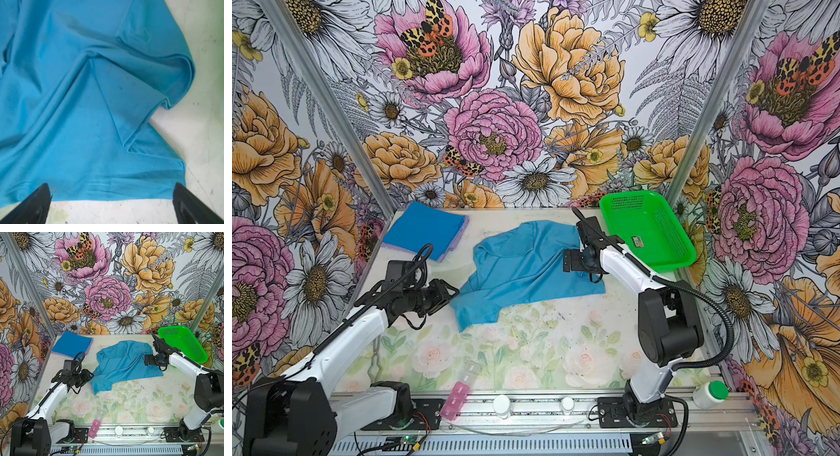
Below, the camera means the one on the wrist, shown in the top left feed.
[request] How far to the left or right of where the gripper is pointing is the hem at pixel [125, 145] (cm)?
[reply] 2.1 to the right
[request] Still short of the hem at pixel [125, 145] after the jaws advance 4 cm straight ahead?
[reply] Yes
